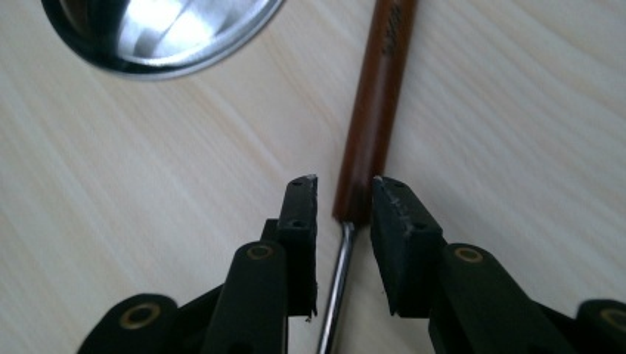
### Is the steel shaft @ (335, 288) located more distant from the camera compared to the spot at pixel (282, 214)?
Yep.

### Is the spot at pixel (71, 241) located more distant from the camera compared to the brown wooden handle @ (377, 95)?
Yep.

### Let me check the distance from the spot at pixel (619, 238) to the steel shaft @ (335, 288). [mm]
Approximately 114 millimeters.

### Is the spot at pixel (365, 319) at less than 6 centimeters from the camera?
Nope.

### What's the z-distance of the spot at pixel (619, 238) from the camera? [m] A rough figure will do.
Approximately 0.13 meters.

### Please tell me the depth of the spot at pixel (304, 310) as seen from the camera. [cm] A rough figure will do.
Approximately 8 centimeters.

